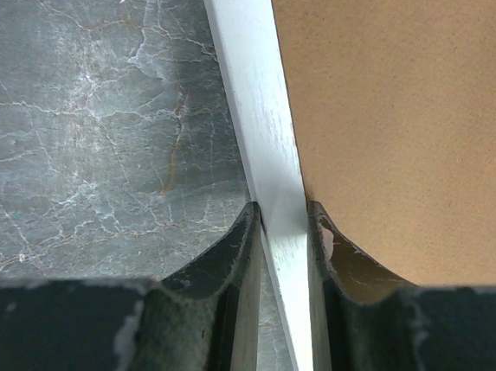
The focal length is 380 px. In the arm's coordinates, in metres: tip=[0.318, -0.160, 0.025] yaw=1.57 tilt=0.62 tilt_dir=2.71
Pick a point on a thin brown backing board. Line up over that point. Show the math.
Thin brown backing board: pixel (468, 60)
Where the gripper would land: (277, 200)
Gap right in the picture ≈ 0.080 m
Gap up in the picture ≈ 0.056 m
Picture right, in the arm's axes = (cos(yaw), sin(yaw)) = (cos(1.57), sin(1.57)) = (0.001, 1.000)
Picture up, in the arm's axes = (-sin(yaw), cos(yaw)) = (-1.000, 0.001)
Move = gap right × picture right + gap up × picture up = 0.080 × (0.001, 1.000) + 0.056 × (-1.000, 0.001) = (-0.056, 0.080) m
Goal = tip + move = (0.318, -0.160) + (-0.056, 0.080) = (0.262, -0.080) m
Length of the move = √((-0.056)² + 0.080²) = 0.098 m
Lined up before moving (within 0.02 m)? 0.098 ≥ 0.02, so no
